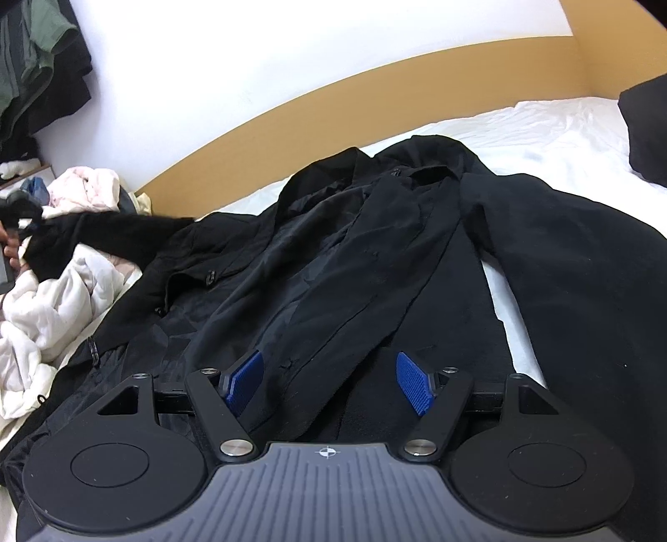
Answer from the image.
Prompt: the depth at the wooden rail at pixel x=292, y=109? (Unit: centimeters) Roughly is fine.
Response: The camera is 71 centimeters from the wooden rail at pixel x=292, y=109.

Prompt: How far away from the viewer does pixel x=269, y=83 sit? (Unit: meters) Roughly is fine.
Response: Looks like 0.70 meters.

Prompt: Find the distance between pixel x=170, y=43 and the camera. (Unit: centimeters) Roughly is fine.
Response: The depth is 63 centimeters.

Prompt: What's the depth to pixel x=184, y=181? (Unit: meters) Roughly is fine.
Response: I'd say 0.85 meters.

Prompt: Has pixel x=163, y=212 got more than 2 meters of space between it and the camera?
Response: No.

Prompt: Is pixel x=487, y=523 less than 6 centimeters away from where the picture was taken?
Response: Yes.

